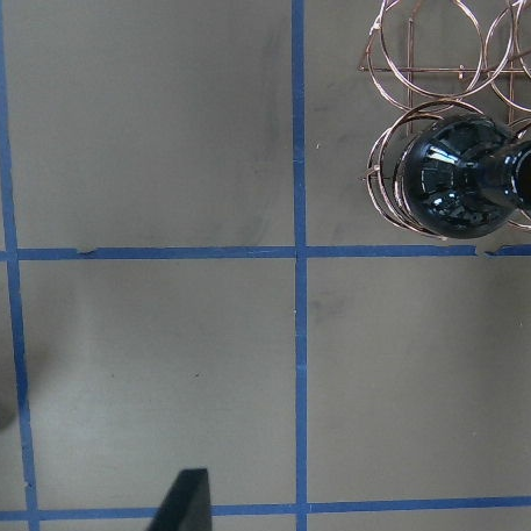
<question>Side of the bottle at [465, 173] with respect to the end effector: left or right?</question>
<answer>right</answer>
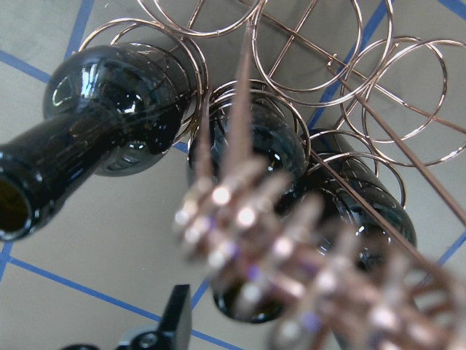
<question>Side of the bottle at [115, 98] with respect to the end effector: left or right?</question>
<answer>left</answer>
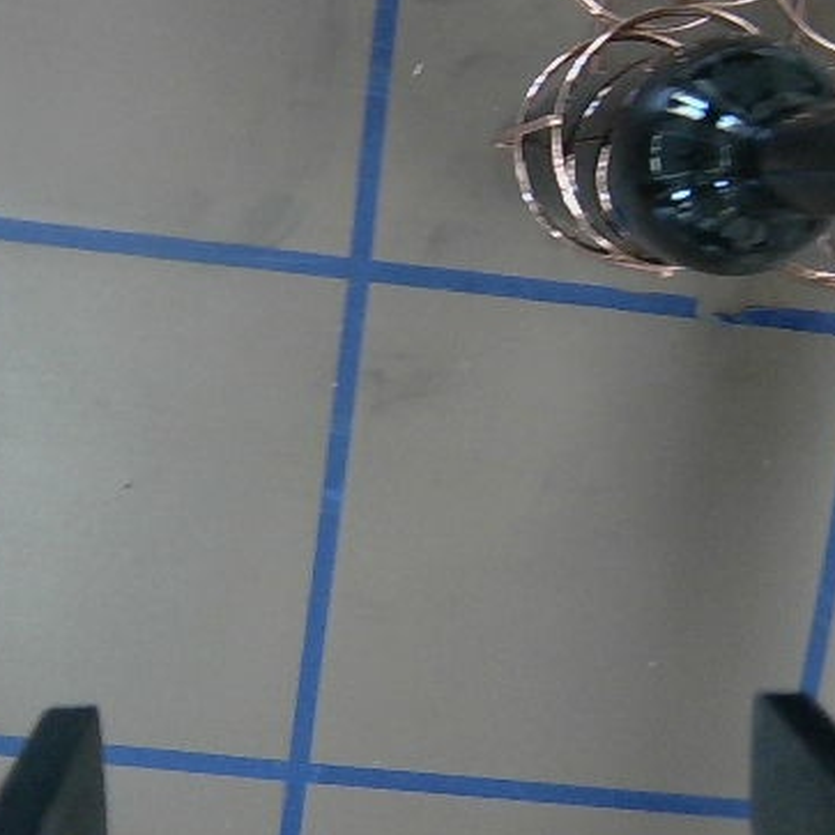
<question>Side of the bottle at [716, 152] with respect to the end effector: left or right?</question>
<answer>right</answer>
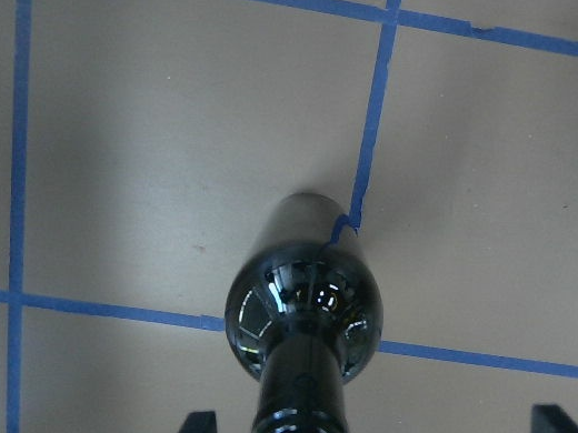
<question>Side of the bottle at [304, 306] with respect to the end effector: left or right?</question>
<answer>left</answer>
